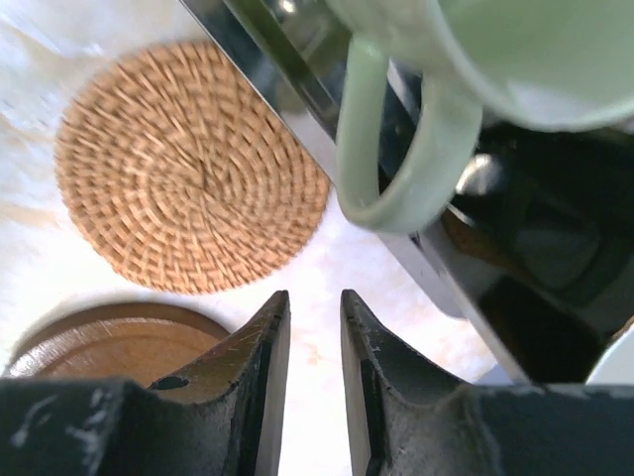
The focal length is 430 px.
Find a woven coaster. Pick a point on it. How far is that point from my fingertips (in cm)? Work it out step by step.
Where the fingertips would meet: pixel (314, 300), depth ≈ 14.9 cm
Woven coaster: pixel (193, 183), depth ≈ 16.4 cm
Ahead = object depth - fingertip depth = 16.4 - 14.9 = 1.5 cm
Right of the fingertips ≈ -4.7 cm
Down from the fingertips ≈ -4.2 cm
Straight-line distance = √(ahead² + right² + down²) = √(1.5² + (-4.7)² + (-4.2)²) = 6.5 cm
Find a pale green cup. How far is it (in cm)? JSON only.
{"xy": [563, 63], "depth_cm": 9.5}
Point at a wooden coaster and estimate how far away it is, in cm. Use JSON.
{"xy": [135, 339], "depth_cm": 18.3}
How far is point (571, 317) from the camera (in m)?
0.099
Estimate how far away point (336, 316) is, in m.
0.222
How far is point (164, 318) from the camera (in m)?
0.183
